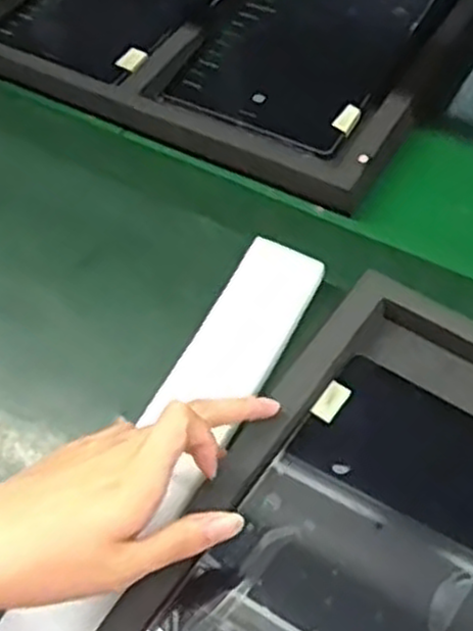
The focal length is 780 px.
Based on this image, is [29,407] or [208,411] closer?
[208,411]

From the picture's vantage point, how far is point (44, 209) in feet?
1.96

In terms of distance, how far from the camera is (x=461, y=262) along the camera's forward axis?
546mm

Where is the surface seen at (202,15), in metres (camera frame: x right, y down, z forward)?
(-0.031, -0.273, 0.689)

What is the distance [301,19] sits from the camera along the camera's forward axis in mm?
673

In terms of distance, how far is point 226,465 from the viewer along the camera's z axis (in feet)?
1.45

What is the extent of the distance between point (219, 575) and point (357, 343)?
15.4 cm

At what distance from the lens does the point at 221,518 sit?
385mm

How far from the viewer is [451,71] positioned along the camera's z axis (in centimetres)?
64.1

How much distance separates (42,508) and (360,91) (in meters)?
0.42

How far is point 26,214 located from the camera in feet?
1.97

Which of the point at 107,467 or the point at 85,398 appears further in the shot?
the point at 85,398

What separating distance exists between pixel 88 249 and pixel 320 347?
0.20 meters

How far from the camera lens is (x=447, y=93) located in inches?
25.39

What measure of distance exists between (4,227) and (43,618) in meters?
0.29

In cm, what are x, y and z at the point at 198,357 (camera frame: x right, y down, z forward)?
(-2.3, 2.6, 50.2)

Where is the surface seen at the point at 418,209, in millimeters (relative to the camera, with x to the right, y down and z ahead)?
(138, -80, 578)

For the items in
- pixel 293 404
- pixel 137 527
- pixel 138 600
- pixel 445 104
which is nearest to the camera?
pixel 137 527

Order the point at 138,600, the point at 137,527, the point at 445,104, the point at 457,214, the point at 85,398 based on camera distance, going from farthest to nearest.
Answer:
the point at 445,104, the point at 457,214, the point at 85,398, the point at 138,600, the point at 137,527

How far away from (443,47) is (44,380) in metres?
0.42

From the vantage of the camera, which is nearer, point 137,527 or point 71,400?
point 137,527

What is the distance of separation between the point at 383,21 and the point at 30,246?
355 mm

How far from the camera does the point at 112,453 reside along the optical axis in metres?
0.39
